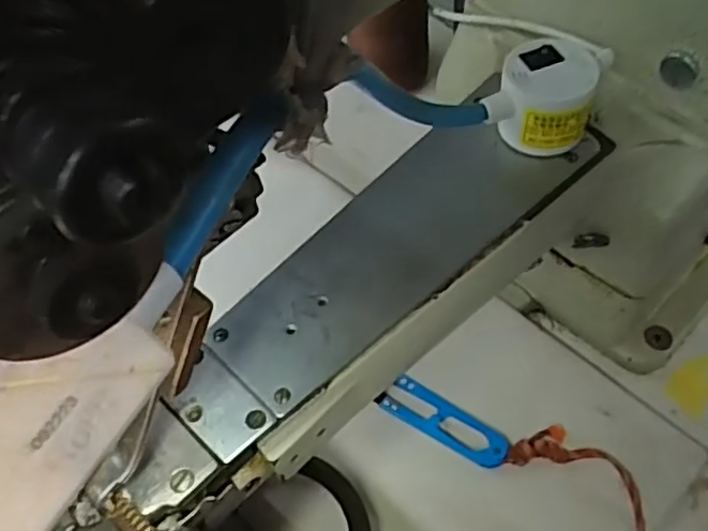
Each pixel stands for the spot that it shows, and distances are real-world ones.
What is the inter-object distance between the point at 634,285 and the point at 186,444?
230mm

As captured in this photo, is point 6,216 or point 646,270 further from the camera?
point 646,270

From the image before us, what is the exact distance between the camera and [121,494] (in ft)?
0.694

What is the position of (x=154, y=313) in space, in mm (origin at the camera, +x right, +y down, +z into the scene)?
(-34, 8, 119)

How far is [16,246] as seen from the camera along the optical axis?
0.271 ft

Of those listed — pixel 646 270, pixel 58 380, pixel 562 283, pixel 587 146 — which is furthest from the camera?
pixel 562 283

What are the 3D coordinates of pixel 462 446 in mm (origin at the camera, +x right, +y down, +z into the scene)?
(55, 92, 344)

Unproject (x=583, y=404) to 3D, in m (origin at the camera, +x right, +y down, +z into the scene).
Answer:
(0.119, 0.072, 0.350)

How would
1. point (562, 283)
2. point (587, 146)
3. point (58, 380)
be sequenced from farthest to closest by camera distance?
1. point (562, 283)
2. point (587, 146)
3. point (58, 380)

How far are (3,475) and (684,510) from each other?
13.14 inches

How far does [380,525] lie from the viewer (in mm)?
332

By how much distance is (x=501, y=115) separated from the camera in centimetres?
26.5

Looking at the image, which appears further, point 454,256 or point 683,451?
point 683,451

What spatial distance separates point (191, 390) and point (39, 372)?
0.129 meters

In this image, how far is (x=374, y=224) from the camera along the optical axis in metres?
0.261

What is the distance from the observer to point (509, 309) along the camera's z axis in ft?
1.269

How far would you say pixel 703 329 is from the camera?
382 millimetres

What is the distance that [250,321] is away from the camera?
9.61 inches

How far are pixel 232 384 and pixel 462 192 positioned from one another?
0.111 m

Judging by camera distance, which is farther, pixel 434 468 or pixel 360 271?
pixel 434 468

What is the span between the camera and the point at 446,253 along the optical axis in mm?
251

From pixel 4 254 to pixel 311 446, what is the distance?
175 mm

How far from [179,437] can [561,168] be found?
0.565ft
